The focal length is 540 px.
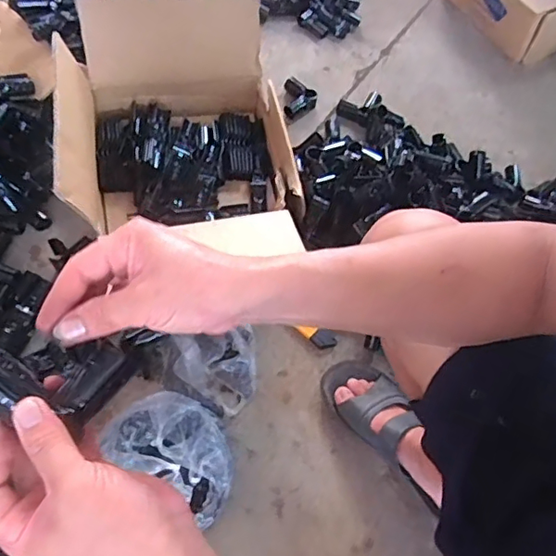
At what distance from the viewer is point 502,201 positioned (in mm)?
1011

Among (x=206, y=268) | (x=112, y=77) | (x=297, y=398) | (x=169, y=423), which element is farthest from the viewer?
(x=112, y=77)

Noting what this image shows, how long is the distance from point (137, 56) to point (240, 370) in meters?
0.568

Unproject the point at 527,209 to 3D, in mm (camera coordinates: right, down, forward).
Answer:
(480, -131, 1018)

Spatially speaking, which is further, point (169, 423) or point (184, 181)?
point (184, 181)

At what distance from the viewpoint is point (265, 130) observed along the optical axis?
99.7 cm

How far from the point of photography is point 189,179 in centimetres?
94.1

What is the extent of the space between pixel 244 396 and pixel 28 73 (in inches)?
27.33

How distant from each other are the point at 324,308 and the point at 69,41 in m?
0.879

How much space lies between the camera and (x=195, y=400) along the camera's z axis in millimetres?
798

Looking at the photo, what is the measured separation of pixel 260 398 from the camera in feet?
2.725

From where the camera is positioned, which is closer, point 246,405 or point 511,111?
point 246,405

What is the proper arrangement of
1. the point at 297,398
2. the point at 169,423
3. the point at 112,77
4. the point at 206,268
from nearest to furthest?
the point at 206,268, the point at 169,423, the point at 297,398, the point at 112,77

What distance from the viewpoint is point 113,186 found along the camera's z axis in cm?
93.5

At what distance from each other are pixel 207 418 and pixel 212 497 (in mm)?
105

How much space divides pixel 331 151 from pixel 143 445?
0.603 metres

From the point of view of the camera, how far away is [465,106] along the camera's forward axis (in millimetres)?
1192

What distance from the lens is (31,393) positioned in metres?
0.358

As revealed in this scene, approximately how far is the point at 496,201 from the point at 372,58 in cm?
49.4

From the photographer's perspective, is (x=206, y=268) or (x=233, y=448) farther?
(x=233, y=448)

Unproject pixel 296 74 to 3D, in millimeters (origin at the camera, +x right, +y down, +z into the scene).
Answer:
(40, -450, 1181)

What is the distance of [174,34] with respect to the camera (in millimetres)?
926

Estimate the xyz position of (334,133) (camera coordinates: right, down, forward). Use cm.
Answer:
(11.6, -29.6, 109.8)
